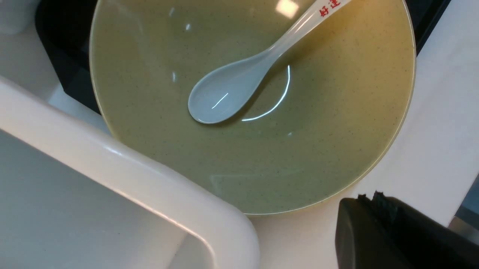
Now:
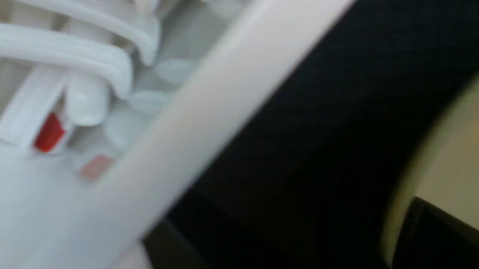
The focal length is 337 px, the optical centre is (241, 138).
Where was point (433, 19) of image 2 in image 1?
out of view
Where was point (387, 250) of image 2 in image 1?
on the gripper
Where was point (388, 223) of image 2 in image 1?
on the gripper
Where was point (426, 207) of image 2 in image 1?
on the gripper
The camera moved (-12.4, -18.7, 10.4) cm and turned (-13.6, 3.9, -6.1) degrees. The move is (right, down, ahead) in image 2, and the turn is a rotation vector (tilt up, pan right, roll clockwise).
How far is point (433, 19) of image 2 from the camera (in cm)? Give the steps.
Same point in image 1: out of view, so can't triangulate
Depth ~ 15.4 cm
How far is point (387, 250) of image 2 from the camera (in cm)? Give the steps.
Same point in image 1: it moves with the camera, so can't triangulate
Depth ~ 11.5 cm
